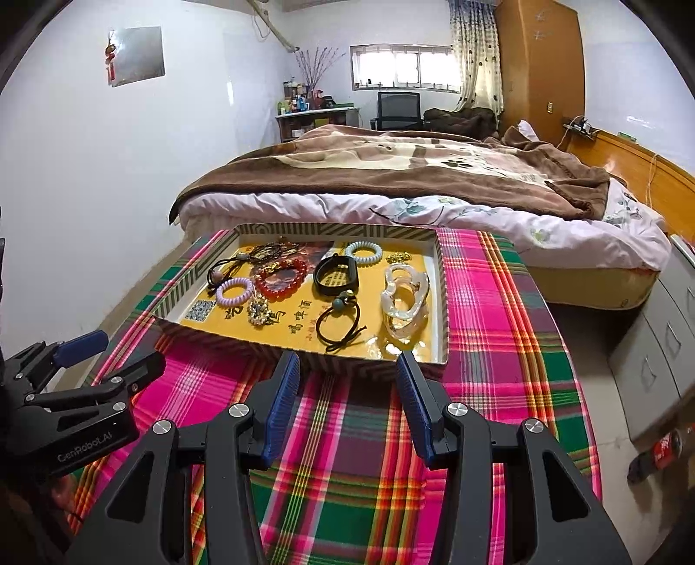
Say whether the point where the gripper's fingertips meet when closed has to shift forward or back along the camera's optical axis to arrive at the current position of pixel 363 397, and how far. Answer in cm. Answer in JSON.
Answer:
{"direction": "forward", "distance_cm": 8.6}

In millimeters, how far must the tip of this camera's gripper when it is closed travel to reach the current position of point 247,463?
73

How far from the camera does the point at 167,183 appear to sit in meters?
1.246

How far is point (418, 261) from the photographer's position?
1.174ft

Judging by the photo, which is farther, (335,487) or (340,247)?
(340,247)

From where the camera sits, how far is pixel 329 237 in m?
0.407

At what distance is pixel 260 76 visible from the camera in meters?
1.778

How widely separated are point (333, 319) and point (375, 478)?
16.7 cm

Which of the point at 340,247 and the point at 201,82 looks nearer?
the point at 340,247

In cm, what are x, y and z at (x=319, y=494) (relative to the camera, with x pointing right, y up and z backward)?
(-1.9, -14.7, -15.2)

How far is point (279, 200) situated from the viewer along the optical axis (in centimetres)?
72.5

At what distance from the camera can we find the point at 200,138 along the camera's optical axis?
1405mm

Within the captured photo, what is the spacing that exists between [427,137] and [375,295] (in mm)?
1820

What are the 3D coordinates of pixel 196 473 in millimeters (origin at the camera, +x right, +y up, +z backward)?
(-124, -151, -158)

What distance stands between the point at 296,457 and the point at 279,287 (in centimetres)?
21.0

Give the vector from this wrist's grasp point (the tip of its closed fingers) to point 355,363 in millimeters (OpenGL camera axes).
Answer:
(7, -22, -83)

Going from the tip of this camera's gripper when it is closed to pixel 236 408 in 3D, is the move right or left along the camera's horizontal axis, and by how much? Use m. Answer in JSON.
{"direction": "left", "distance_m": 0.037}

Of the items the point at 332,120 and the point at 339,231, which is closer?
the point at 339,231

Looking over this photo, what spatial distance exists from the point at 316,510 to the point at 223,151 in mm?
2126

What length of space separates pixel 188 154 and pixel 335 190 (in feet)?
4.257

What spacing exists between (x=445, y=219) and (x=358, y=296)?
0.416 m

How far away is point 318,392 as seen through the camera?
0.222 m

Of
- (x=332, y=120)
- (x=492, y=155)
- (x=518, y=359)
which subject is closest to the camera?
(x=518, y=359)

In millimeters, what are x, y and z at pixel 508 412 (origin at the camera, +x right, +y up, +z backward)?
(142, -105, -184)

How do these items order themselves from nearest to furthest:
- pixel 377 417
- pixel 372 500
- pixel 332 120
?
pixel 372 500 < pixel 377 417 < pixel 332 120

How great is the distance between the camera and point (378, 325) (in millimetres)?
273

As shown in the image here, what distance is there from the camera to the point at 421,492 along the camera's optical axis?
147mm
